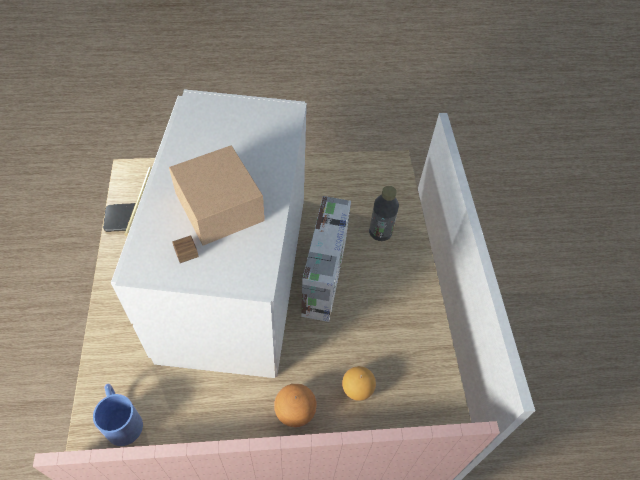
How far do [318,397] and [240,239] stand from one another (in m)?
0.368

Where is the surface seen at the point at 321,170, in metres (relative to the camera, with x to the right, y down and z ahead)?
(0.004, -0.173, 1.428)

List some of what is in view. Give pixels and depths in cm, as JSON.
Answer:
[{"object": "box", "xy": [325, 259], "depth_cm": 109.4}, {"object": "mug", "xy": [116, 417], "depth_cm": 105.8}]

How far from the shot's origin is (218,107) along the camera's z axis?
1.103m

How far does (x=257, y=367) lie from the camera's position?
1.082 m

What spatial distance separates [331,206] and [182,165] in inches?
13.72

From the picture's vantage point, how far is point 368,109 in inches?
104.64

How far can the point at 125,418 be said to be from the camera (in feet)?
3.470

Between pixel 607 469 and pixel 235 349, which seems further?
pixel 607 469

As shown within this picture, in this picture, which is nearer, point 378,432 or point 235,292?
point 235,292

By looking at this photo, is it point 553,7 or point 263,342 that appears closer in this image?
point 263,342

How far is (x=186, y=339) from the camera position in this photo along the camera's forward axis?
1.010 m

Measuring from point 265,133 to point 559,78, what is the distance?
227.0 centimetres

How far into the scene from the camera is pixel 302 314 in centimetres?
118.6

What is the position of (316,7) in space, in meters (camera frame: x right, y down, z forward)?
(-0.019, -1.251, 3.095)

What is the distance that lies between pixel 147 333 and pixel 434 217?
2.596 ft

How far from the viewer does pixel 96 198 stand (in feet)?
7.540

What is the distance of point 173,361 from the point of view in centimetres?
110.1
